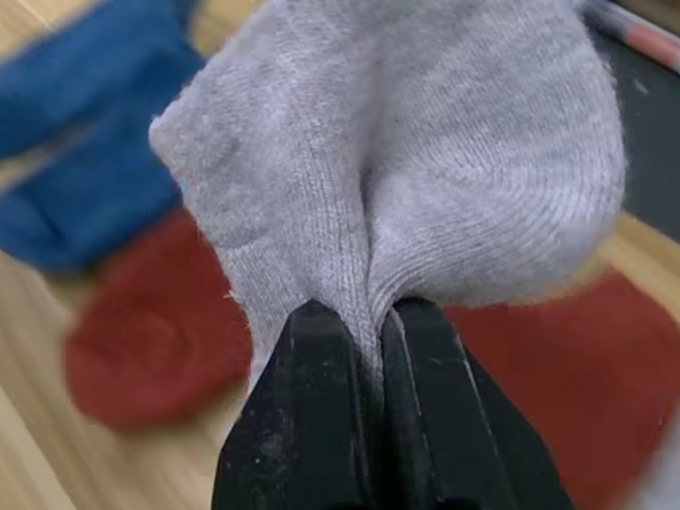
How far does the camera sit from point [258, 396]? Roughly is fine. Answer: 7 cm
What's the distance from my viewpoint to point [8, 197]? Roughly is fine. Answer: 30 cm
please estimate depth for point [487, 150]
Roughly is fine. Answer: 10 cm
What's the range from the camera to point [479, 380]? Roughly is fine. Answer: 7 cm
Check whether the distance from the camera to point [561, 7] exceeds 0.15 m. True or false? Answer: false
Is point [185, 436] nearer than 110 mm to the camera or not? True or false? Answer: false
